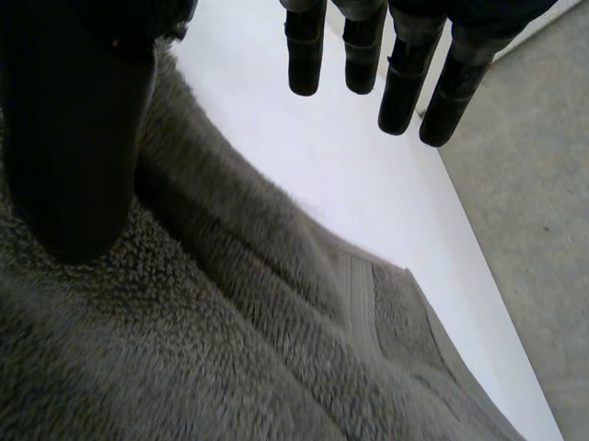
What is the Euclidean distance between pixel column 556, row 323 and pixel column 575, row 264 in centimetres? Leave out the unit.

9.0

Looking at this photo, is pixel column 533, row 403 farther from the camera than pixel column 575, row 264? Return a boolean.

False

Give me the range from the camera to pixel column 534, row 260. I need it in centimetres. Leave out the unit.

55.3

